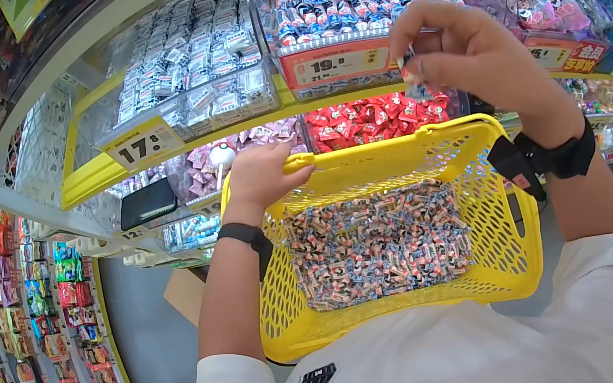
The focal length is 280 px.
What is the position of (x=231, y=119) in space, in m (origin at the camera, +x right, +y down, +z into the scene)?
(-0.092, -0.086, 0.321)

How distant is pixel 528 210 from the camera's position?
13.36 inches

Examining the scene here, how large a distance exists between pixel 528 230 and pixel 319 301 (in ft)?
1.445

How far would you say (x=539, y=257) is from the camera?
1.021 ft

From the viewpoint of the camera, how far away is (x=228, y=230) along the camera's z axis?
390mm

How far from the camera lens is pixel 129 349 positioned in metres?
1.608

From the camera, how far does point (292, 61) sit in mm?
233

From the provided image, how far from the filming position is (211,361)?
0.819 feet

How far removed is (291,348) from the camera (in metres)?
0.352

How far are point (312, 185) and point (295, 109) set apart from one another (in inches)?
8.04

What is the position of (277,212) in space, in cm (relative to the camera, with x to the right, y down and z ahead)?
(-6.2, 4.4, 57.8)

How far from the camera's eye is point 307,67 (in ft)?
0.817

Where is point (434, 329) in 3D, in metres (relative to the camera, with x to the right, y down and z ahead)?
(0.122, 0.136, 0.229)

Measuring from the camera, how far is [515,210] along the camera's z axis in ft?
1.239
